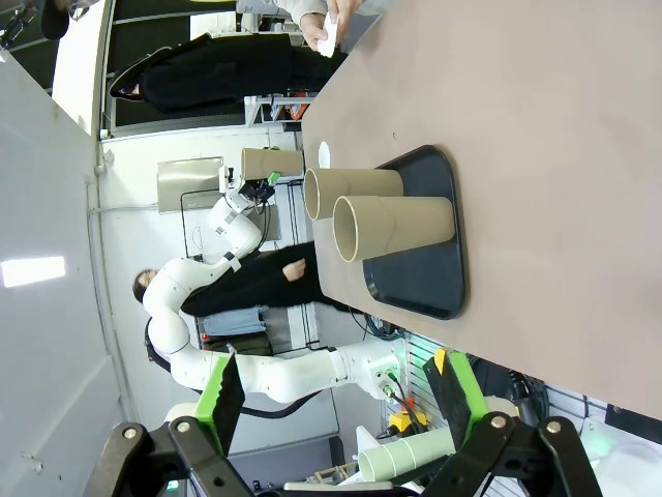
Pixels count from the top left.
How wide is the cup at (373, 227) where the fingers would close on it? No need to be exact.
7 centimeters
The cup at (373, 227) — how long is it? No need to be exact.
17 centimeters
